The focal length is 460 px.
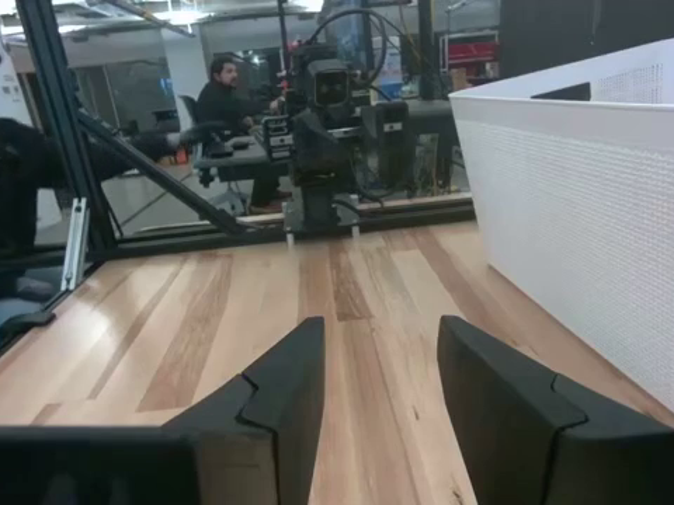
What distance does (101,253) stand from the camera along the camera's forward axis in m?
0.74

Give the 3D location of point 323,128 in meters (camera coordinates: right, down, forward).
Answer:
(-0.016, -0.154, 0.568)

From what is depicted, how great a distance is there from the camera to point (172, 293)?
0.60m

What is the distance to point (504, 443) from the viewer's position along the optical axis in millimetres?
72

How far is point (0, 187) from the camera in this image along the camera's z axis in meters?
0.73

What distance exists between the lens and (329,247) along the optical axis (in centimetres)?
70.5

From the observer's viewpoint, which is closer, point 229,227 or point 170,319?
point 170,319

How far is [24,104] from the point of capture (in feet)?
11.80

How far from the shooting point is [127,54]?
4.19m

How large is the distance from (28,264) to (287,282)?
46.9cm

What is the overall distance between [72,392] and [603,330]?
47.1 centimetres

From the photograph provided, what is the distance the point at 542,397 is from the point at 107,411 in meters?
0.41

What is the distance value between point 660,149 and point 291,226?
551 millimetres

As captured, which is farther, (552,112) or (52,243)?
(52,243)

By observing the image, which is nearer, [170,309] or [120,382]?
[120,382]

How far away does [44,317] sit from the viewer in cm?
55.5

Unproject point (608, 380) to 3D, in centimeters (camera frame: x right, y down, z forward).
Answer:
(21.8, 10.3, 36.2)

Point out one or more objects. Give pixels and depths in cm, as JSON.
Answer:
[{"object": "table", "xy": [211, 323], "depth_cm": 51.5}]
